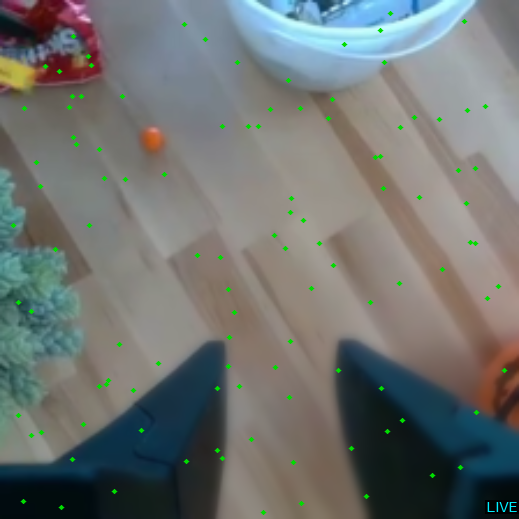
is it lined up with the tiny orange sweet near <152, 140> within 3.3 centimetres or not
no

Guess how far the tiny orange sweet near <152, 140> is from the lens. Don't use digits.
thirty-two centimetres

